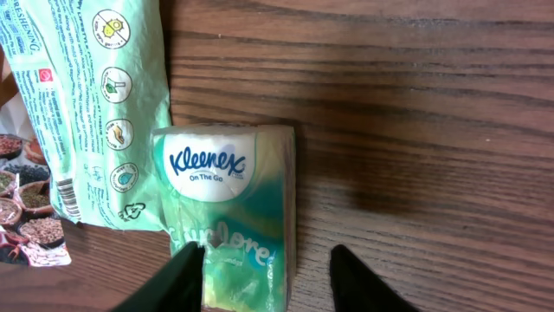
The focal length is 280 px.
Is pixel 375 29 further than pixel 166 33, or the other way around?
pixel 166 33

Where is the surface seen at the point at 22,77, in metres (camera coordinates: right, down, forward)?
(-0.107, -0.033, 0.118)

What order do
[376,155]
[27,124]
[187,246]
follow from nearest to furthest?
[187,246] → [376,155] → [27,124]

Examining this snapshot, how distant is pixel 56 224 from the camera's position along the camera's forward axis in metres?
0.15

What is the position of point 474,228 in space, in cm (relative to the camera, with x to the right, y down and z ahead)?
(7.4, 2.7, 10.3)

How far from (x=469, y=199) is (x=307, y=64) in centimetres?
7.8

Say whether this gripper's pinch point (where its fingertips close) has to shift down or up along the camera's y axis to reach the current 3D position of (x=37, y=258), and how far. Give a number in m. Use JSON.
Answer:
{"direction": "down", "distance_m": 0.024}

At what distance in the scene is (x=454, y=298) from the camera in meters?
0.11

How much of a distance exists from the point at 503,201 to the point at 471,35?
58 millimetres

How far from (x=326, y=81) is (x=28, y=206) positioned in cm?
16.5

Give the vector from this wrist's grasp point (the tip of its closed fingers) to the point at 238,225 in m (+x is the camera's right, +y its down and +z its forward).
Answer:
(-0.012, -0.010, 0.003)

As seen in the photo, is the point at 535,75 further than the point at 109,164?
No

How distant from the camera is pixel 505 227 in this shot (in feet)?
0.33

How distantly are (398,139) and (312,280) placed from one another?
0.07 meters

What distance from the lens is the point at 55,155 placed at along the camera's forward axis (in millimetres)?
126

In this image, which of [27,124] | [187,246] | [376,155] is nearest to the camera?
[187,246]

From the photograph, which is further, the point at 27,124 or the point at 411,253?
the point at 27,124

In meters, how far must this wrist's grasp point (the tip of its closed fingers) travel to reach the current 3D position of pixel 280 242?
0.006

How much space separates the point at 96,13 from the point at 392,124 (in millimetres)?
113

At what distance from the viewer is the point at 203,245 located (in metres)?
0.10

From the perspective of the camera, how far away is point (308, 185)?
11.9cm

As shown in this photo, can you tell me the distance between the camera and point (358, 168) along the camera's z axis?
11.1 centimetres

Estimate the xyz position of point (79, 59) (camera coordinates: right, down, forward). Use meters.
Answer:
(-0.075, -0.037, 0.107)

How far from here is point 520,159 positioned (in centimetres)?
9.4

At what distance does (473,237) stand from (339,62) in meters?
0.08

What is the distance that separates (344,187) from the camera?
0.12 m

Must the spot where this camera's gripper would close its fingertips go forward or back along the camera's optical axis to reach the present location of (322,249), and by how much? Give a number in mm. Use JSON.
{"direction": "forward", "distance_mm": 29}
